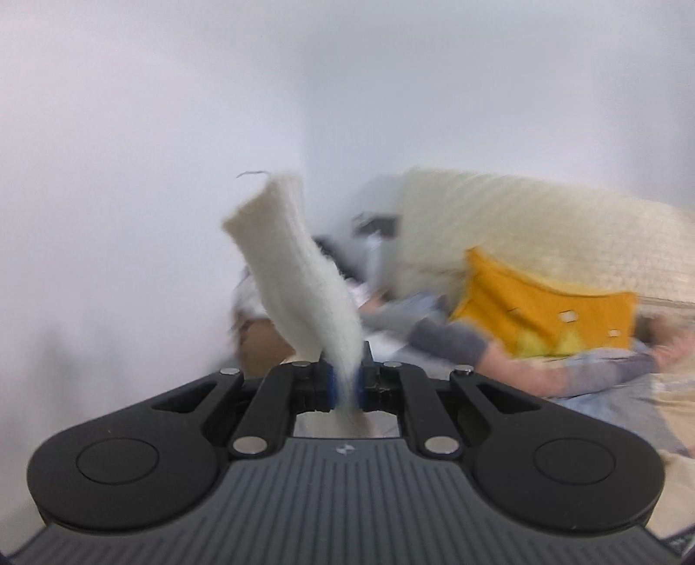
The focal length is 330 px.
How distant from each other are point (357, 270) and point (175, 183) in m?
0.771

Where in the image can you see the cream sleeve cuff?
(300, 278)

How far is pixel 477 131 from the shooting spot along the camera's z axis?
1097mm

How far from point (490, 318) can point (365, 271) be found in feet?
1.792

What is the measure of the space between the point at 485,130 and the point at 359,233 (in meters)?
0.661

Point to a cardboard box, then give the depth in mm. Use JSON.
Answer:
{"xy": [261, 352], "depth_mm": 1069}

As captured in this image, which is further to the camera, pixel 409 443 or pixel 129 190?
pixel 129 190

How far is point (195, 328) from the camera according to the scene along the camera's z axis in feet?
2.974

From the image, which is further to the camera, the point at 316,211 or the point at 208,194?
the point at 316,211

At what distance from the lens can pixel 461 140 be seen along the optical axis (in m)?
1.126

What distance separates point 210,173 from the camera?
2.955 feet

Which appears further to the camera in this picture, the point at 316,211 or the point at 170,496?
the point at 316,211

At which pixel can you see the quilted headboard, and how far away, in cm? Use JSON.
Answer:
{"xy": [543, 222], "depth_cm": 96.4}

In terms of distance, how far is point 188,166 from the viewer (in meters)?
0.817

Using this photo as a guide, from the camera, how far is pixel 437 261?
112.3 cm

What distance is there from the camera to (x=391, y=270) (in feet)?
4.094

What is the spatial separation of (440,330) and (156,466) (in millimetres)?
697

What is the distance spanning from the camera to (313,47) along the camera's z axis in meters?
1.236

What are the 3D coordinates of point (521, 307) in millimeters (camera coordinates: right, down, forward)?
(511, 98, 859)

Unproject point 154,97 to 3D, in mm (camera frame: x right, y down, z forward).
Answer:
(-502, -460, 653)
